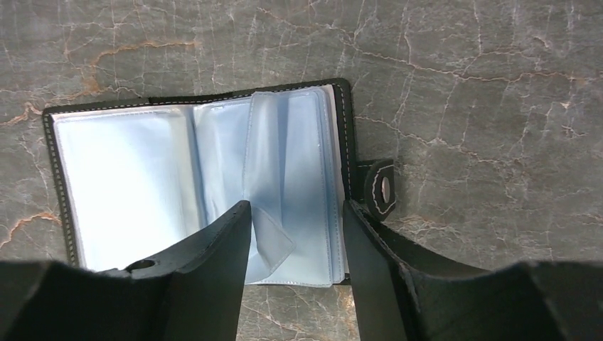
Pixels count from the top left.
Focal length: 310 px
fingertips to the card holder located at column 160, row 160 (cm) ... 7.3
